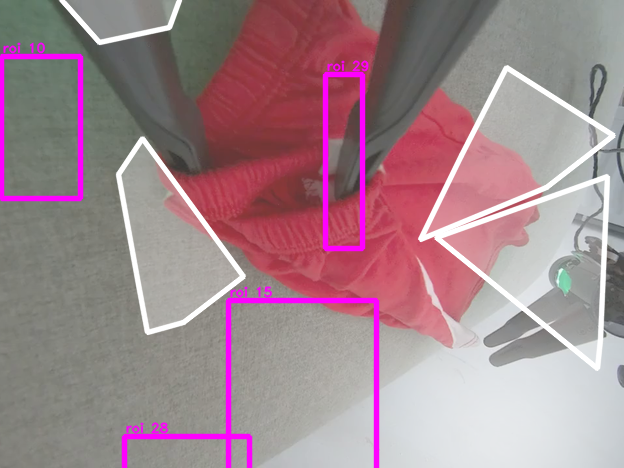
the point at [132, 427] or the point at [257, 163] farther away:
the point at [132, 427]
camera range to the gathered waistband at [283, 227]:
0.101m
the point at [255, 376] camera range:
0.178m
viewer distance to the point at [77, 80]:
0.080m
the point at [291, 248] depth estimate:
0.105m
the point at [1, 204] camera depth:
0.078m
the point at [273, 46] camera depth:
0.097m
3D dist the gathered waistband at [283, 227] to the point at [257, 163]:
0.021m
